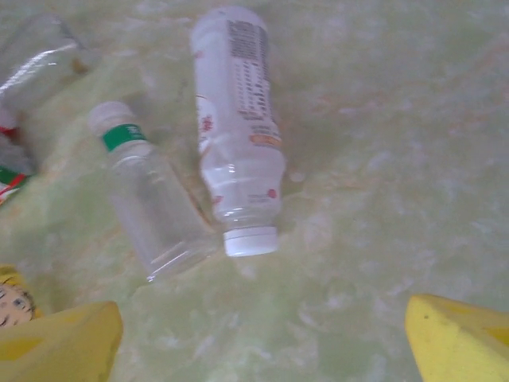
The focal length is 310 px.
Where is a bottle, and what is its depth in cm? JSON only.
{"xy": [239, 146], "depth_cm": 22.4}
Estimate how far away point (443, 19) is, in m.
0.29
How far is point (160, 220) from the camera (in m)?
0.24
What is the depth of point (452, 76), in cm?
27.6
